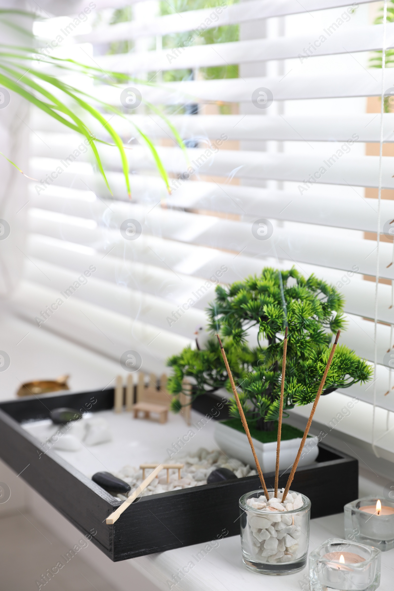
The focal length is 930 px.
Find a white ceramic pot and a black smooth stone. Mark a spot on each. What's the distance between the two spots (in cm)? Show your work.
White ceramic pot: at (264, 450), depth ≈ 94.7 cm
Black smooth stone: at (110, 483), depth ≈ 94.4 cm
Gap in the image plane ≈ 15.9 cm
Depth gap = 94.7 - 94.4 = 0.3 cm
Straight-line distance = √(gap in the image plane² + depth gap²) = √(15.9² + 0.3²) = 15.9 cm
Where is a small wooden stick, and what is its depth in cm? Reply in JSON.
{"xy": [310, 419], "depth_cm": 83.7}
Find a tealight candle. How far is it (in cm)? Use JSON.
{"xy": [344, 558], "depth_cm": 80.4}
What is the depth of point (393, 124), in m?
0.929
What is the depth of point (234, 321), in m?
0.980
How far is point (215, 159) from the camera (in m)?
1.198
